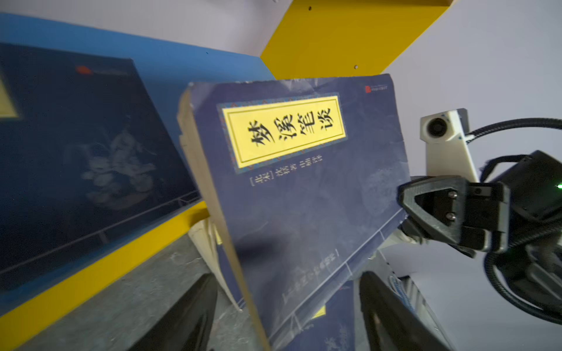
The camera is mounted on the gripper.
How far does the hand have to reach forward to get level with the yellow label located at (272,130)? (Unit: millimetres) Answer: Around 41 mm.
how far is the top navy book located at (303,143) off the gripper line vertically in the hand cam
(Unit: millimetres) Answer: Up by 50 mm.
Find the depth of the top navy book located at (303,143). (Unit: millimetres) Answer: Around 118 mm.
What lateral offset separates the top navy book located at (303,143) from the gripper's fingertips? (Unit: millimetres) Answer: Right by 13 mm.
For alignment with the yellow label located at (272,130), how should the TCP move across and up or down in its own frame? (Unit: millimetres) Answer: Left by 5 mm and up by 60 mm.
